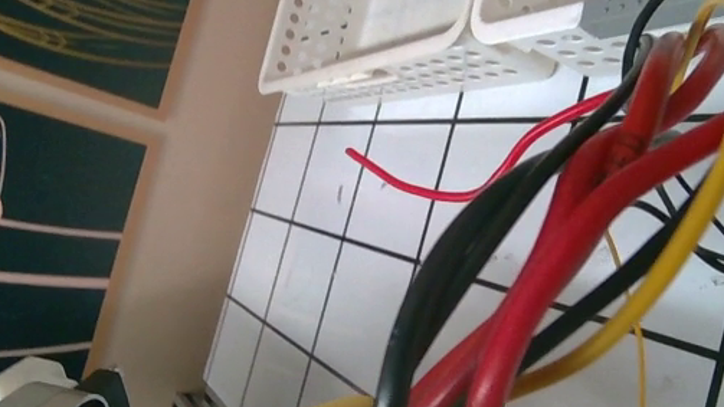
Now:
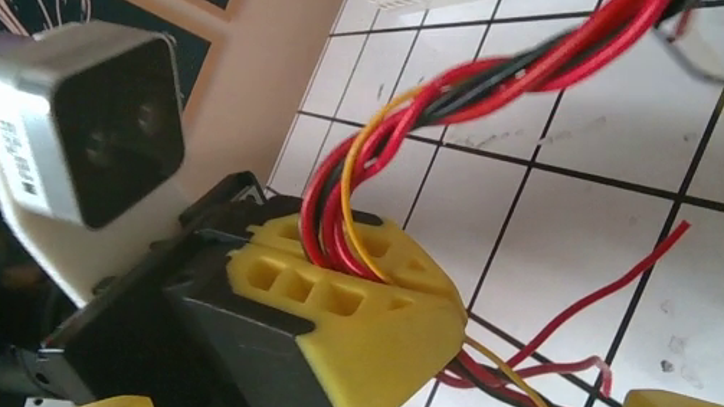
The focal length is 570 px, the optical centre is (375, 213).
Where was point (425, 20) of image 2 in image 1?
[379, 114]
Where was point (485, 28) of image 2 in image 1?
[449, 127]
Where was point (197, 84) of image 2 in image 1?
[137, 192]
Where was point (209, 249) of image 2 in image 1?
out of view
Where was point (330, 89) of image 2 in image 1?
[283, 186]
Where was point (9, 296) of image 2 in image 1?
out of view
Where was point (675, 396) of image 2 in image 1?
on the gripper
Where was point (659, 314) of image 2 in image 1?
out of view
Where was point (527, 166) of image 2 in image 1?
hidden
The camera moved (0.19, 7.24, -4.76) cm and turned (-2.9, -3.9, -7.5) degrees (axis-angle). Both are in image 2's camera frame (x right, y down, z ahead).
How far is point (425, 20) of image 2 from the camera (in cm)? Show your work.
Match in image 1: (379, 114)
Lens distortion: small
With the camera's turn undone = (379, 114) rotated by (2.9, 3.9, 7.5) degrees = (433, 88)
Parallax in y = 88 - 20 = 68 px
Pixels from centre = 88 - 213 = -125 px
Depth = (focal length * move down - pixels from centre * move ahead) / parallax = (570 * 7.24 - (-125) * (-4.76)) / 68 = (4126.8 - 595) / 68 = 3531.8 / 68 = 51.9 cm
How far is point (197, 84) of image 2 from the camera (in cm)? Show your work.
Match in image 1: (137, 192)
Lens distortion: small
With the camera's turn undone = (137, 192) rotated by (2.9, 3.9, 7.5) degrees = (187, 136)
Parallax in y = 136 - 84 = 52 px
Pixels from centre = 136 - 213 = -77 px
Depth = (focal length * move down - pixels from centre * move ahead) / parallax = (570 * 7.24 - (-77) * (-4.76)) / 52 = (4126.8 - 366.52) / 52 = 3760.28 / 52 = 72.3 cm
